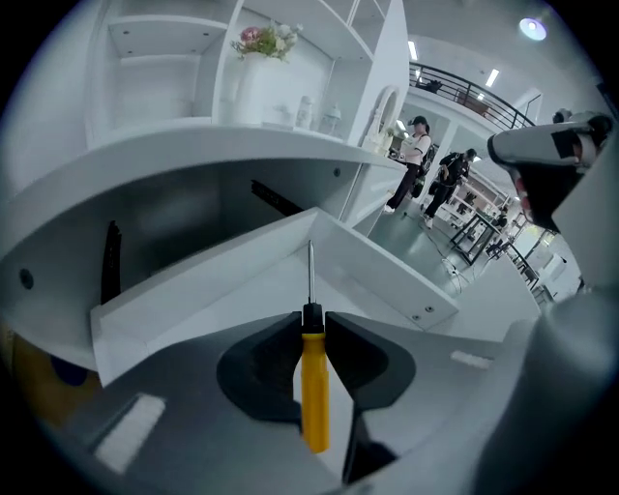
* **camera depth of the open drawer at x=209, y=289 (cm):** 15
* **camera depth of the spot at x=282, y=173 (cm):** 29
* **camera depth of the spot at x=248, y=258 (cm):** 18
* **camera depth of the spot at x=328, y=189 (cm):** 25
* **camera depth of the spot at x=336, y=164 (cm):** 22
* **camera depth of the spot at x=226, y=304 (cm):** 17
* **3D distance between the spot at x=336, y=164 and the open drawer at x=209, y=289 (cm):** 26
